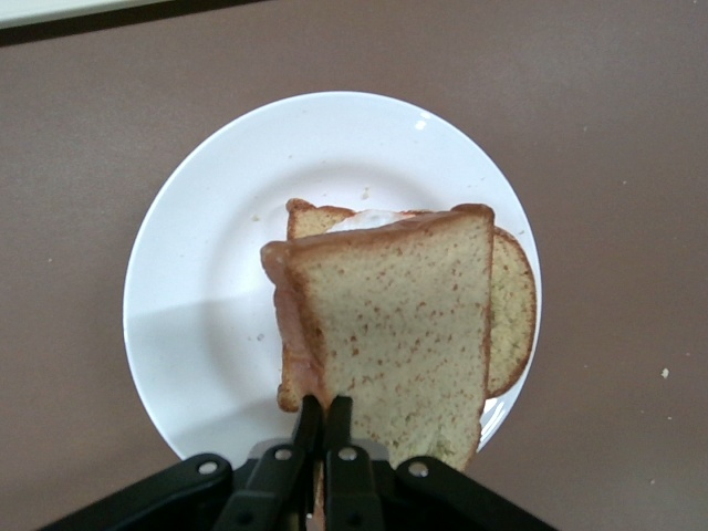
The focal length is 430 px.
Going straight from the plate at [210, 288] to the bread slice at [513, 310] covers 16 cm.
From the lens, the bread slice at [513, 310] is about 24 cm away.
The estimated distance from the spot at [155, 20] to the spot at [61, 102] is 6 cm.
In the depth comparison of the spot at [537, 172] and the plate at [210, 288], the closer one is the plate at [210, 288].
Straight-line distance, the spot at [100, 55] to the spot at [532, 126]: 26 cm.
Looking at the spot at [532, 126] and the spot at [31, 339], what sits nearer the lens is the spot at [31, 339].
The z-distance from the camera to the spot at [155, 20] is 22 cm.
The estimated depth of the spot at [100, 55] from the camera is 22 cm.
